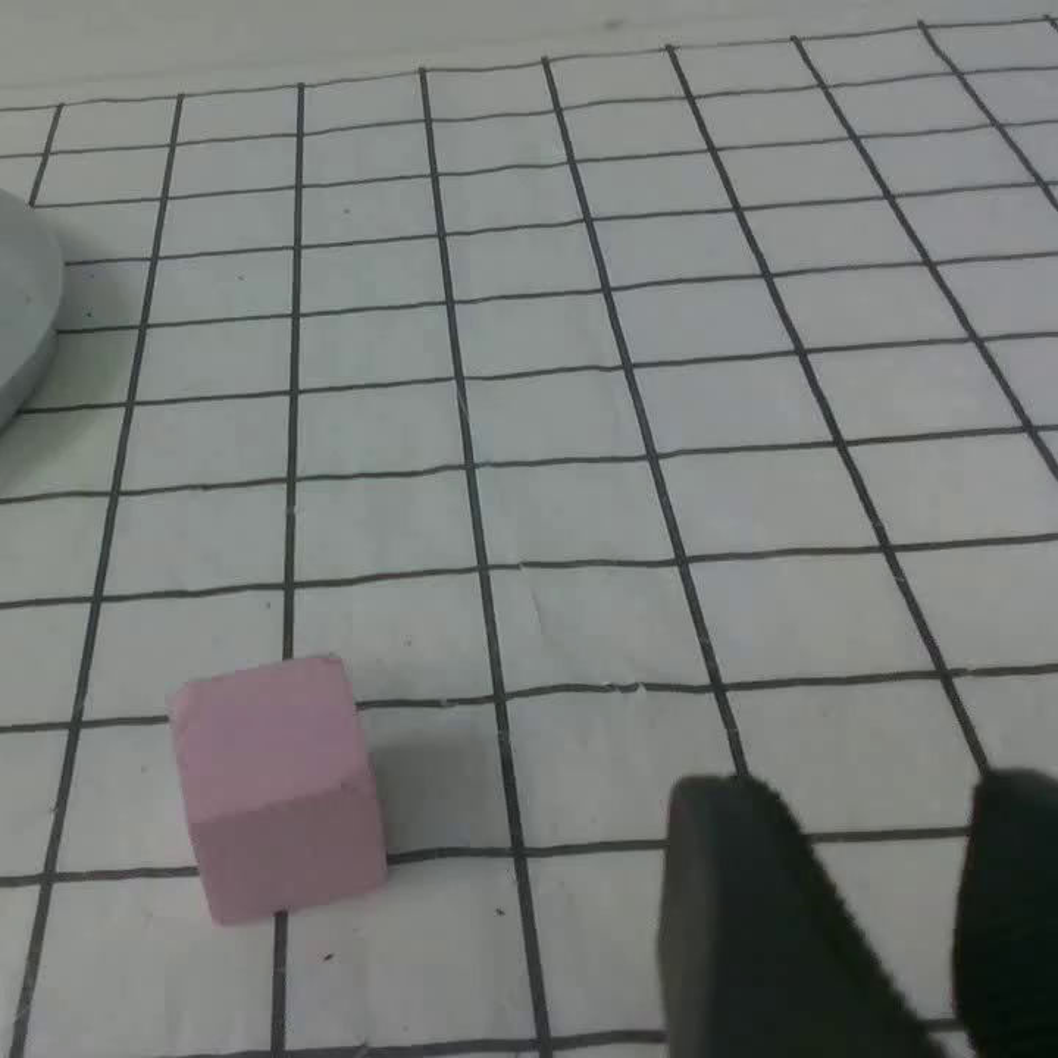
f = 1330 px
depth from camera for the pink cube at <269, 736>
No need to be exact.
25 cm

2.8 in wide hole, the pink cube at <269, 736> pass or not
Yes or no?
Yes

